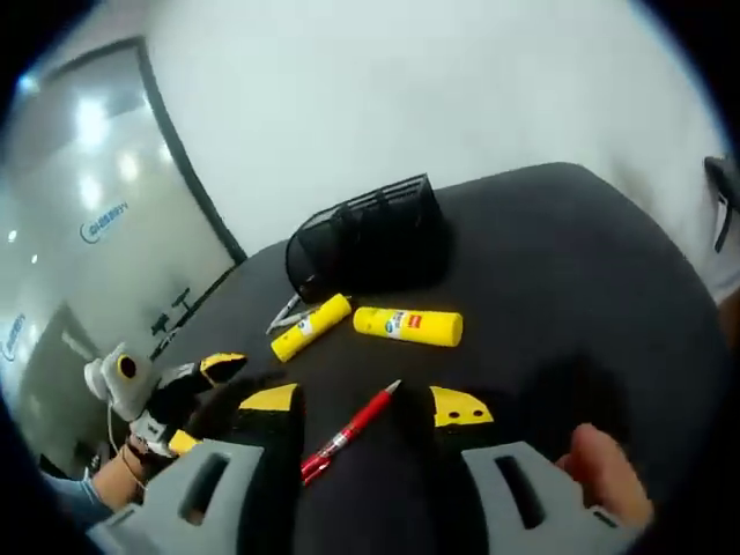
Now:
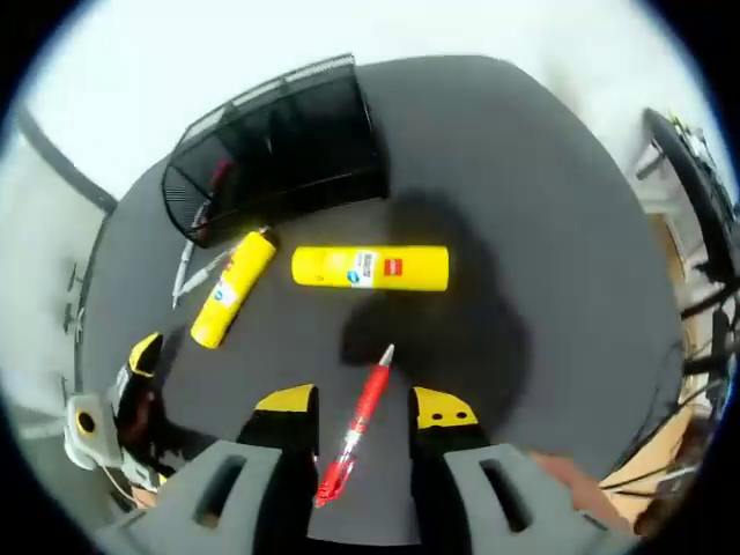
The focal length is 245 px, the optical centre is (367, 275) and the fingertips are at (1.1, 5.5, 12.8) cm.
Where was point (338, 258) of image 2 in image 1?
[382, 314]
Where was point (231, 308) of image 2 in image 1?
[307, 336]
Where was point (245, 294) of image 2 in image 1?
[322, 331]
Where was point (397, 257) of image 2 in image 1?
[419, 315]
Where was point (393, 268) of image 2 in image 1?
[414, 322]
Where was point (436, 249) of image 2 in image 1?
[450, 313]
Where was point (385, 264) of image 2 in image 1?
[410, 319]
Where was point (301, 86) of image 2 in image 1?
[391, 195]
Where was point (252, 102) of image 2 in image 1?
[357, 204]
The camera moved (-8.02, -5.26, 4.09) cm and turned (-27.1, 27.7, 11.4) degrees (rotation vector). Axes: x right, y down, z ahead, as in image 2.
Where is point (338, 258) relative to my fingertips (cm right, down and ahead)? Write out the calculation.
Same point in image 1: (382, 314)
Lens distortion: small
Corrected for the turn = (382, 314) rotated by (27.1, -27.7, -11.4) degrees = (249, 201)
Shift in x = 249 - 338 = -89 px
Pixels from centre = 249 - 367 = -118 px
Depth = (focal length * move right - pixels from centre * move ahead) / shift = (245 * (-8.02) - (-118) * 4.09) / (-89) = (-1964.9 - (-482.62)) / (-89) = -1482.28 / (-89) = 16.7 cm
Right of the camera = (x - centre x) * depth / focal length = (338 - 367) * 16.7 / 245 = -2.0 cm
Down from the camera = (y - centre y) * depth / focal length = (258 - 275) * 16.7 / 245 = -1.2 cm
Offset = (right, down, depth) - fingertips = (-2.0, -1.2, 16.7) - (1.1, 5.5, 12.8) = (-3.1, -6.7, 3.9) cm
Between the fingers? no
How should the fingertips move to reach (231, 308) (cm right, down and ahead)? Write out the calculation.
Same point in image 1: (307, 336)
Lens distortion: too large to triangulate
Depth: about 18.9 cm
Right of the camera: about -11.8 cm
Down from the camera: about 2.8 cm
Offset = (right, down, depth) - fingertips = (-11.8, 2.8, 18.9) - (1.1, 5.5, 12.8) = (-12.9, -2.7, 6.1) cm
Between the fingers? no
